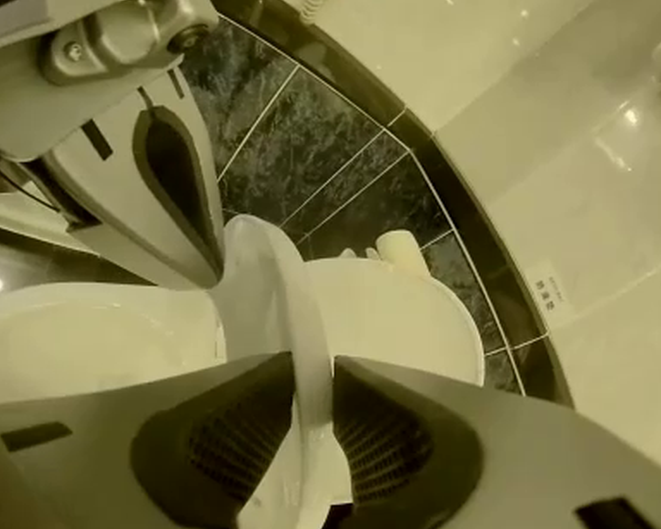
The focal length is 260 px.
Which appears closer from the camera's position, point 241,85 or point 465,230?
point 241,85

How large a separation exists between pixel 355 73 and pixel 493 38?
0.931ft

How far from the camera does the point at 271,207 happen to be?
0.664m

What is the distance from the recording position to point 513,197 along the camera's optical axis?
40.0 centimetres

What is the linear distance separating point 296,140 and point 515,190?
1.411 feet

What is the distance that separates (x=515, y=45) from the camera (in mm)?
345

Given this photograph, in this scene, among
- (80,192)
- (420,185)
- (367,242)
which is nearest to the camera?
(80,192)

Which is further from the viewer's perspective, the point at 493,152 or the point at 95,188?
the point at 493,152

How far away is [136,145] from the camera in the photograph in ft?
0.243

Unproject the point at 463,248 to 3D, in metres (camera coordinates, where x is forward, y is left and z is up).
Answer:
(0.463, -0.252, 0.025)

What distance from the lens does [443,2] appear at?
0.898 feet

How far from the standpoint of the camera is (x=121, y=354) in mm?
446

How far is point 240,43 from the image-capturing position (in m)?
0.290

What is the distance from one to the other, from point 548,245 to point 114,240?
51.3cm

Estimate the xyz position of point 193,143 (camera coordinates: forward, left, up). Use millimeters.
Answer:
(107, 67, 58)

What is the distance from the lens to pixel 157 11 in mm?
51

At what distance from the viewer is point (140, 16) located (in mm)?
49

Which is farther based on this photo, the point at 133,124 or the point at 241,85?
the point at 241,85

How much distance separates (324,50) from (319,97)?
0.087m

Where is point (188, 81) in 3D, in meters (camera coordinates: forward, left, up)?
(0.321, 0.231, 0.292)

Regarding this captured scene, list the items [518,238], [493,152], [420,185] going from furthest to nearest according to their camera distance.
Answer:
[420,185]
[493,152]
[518,238]

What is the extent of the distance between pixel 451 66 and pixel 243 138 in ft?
1.424

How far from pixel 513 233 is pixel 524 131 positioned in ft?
0.644
